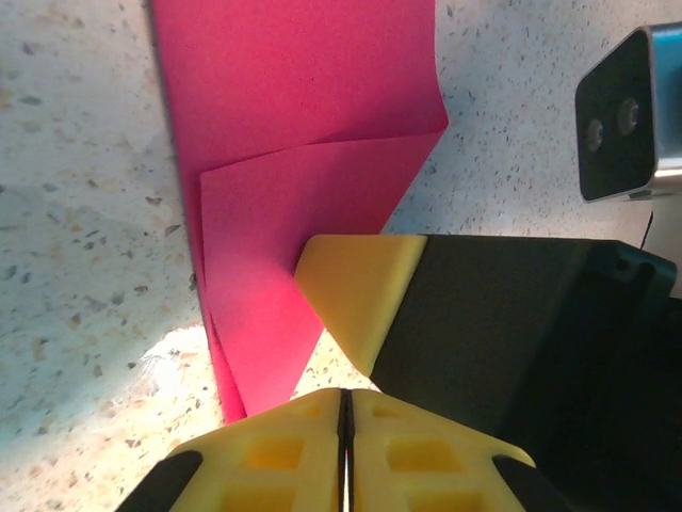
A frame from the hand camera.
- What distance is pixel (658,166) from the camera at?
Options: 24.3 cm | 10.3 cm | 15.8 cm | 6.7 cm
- 10.3 cm
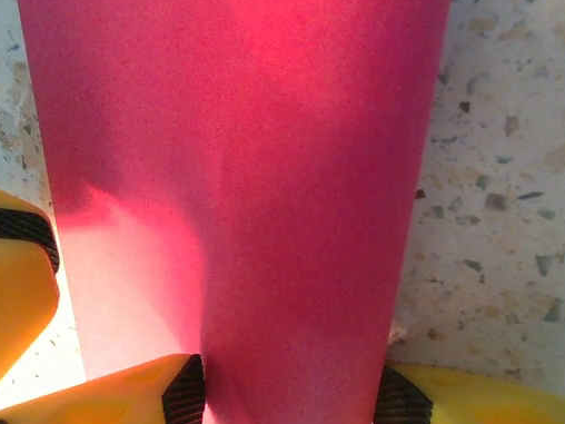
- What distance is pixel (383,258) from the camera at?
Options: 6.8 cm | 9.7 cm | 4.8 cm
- 6.8 cm
